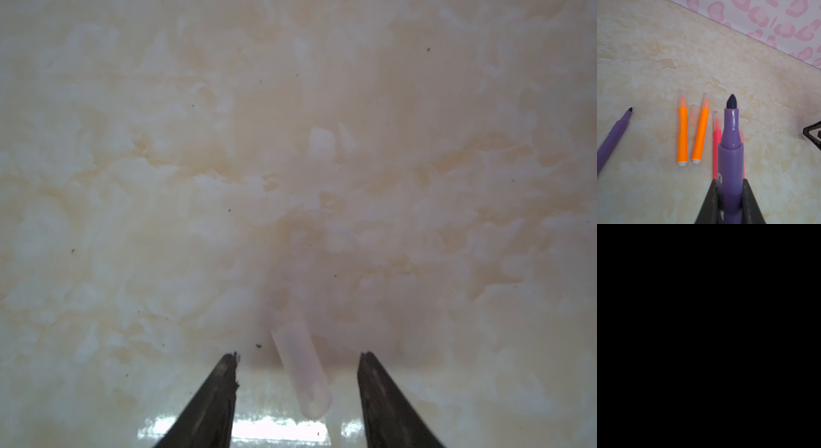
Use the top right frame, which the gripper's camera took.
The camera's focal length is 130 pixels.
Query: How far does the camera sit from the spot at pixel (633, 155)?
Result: roughly 22.3 centimeters
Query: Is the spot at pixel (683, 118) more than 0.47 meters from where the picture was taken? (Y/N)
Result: N
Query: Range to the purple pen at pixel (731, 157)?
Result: roughly 6.7 centimeters
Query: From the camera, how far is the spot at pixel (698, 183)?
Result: roughly 22.4 centimeters
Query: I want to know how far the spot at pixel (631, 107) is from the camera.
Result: roughly 24.5 centimeters
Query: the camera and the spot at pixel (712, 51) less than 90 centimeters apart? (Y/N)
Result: Y
